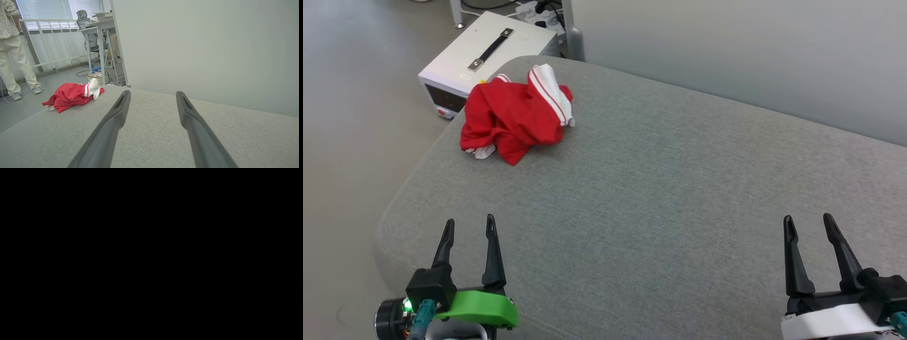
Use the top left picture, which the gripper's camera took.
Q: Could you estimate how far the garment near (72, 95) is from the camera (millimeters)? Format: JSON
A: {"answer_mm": 407}
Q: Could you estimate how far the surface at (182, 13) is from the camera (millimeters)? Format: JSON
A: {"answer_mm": 515}
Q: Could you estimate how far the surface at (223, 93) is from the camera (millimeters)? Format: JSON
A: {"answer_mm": 554}
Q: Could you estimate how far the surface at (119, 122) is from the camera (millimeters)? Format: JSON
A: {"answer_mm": 82}
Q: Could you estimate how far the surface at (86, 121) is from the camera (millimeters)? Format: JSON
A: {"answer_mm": 359}
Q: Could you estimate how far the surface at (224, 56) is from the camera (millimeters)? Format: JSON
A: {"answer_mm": 492}
